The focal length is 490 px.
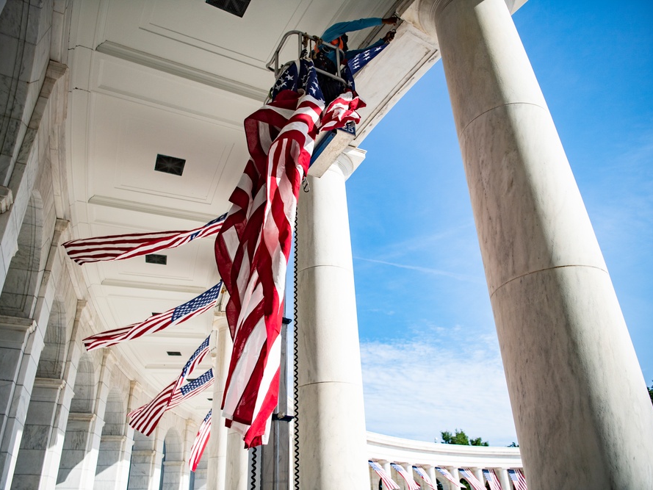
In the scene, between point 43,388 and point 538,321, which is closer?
point 538,321

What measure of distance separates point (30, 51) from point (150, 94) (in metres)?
3.89

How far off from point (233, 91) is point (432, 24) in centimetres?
658

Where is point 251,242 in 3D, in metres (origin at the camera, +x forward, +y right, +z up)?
(5.82, -0.90, 0.03)

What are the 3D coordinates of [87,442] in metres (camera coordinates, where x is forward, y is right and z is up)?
(24.92, -12.28, -10.12)

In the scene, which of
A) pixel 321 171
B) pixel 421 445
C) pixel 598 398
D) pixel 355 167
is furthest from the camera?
pixel 421 445

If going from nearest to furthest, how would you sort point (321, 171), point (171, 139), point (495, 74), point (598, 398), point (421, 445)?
point (598, 398)
point (495, 74)
point (321, 171)
point (171, 139)
point (421, 445)

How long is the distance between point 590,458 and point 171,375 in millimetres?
35588

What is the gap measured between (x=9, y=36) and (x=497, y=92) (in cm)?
862

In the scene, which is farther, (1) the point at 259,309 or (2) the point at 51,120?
(2) the point at 51,120

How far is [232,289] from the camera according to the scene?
5680 mm

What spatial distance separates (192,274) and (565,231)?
19405 millimetres

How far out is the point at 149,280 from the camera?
73.3ft

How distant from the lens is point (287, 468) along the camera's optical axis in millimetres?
4662

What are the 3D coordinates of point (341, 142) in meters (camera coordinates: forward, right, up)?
(7.56, 0.23, 1.59)

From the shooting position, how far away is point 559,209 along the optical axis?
4.70 m

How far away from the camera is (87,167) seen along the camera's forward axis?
15027 mm

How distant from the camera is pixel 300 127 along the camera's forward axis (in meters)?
6.08

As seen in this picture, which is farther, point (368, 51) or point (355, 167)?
point (355, 167)

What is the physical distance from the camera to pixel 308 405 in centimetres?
785

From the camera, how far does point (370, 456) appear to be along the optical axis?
1721 inches

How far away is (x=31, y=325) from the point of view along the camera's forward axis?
14.0 meters

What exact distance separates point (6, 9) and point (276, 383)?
869 cm
